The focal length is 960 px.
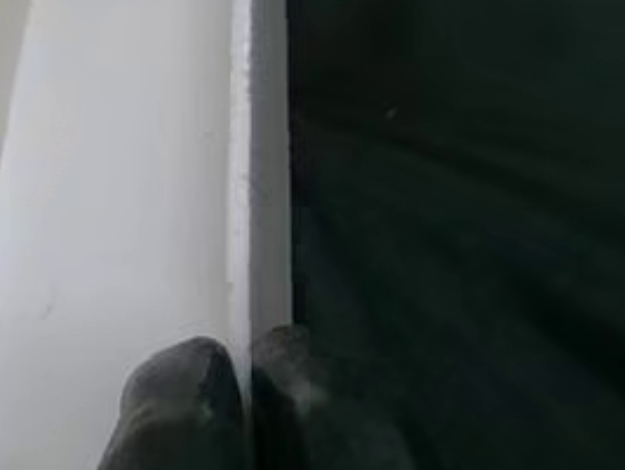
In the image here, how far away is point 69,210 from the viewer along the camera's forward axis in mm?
149

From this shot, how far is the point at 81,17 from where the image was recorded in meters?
0.18

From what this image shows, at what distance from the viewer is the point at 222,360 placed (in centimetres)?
10.6

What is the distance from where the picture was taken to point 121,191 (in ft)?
0.49

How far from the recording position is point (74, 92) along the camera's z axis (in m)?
0.17

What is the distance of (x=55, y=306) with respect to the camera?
14.2 centimetres
